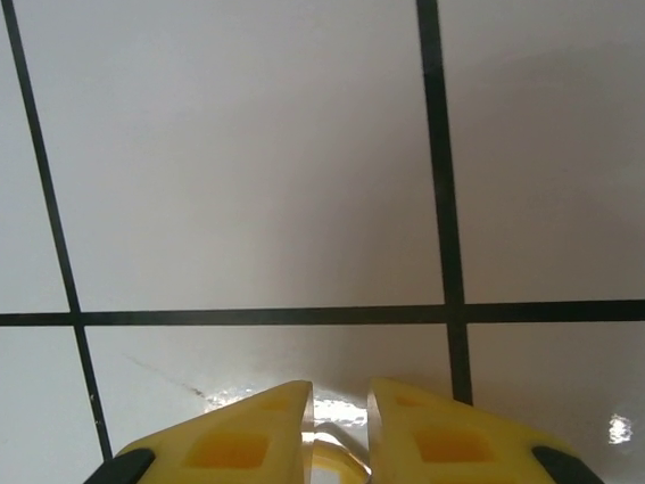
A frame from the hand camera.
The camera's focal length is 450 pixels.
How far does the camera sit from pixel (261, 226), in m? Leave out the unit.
0.100
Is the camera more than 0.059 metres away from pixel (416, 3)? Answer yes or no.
yes
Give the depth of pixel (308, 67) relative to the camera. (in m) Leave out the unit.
0.089
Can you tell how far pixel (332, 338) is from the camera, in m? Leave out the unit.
0.099
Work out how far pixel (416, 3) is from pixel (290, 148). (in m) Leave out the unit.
0.036
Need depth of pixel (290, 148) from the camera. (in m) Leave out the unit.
0.094
